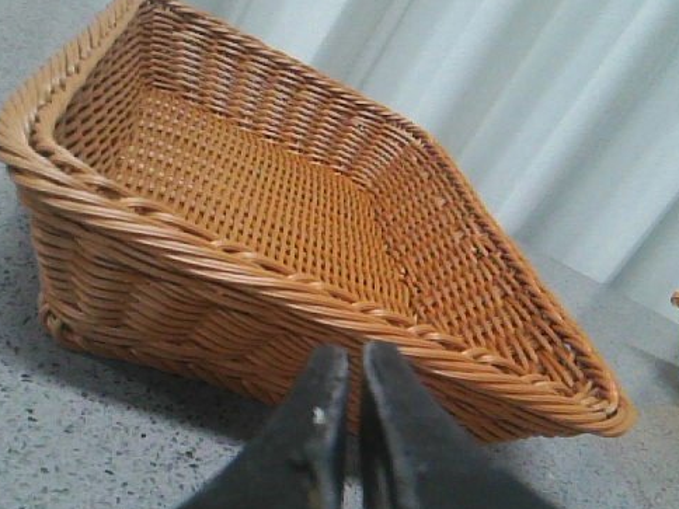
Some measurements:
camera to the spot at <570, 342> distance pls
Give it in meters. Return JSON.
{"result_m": 0.296}
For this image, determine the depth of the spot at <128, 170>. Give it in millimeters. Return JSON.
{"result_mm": 336}
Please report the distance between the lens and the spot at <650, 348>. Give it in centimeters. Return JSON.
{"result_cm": 61.8}
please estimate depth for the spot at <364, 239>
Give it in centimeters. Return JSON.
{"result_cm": 42.6}
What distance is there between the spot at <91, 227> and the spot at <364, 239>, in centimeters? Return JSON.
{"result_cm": 25.7}
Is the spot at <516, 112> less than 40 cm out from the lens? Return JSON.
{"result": false}
